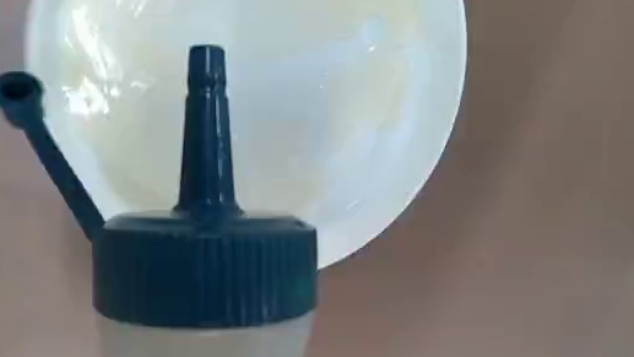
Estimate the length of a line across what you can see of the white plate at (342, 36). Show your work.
True size ≈ 18.0 cm
Edge pixels: (45, 105), (458, 105)
Size in the image = 458 − 45 = 413 px
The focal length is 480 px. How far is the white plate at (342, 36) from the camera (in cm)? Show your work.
Distance = focal length × true size / size in the image = 480 × 18.0 / 413 = 20.9 cm
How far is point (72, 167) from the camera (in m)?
0.206
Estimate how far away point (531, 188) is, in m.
0.271
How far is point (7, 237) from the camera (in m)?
0.227
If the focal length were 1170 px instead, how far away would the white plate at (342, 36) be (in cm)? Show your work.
Distance = focal length × true size / size in the image = 1170 × 18.0 / 413 = 51.0 cm
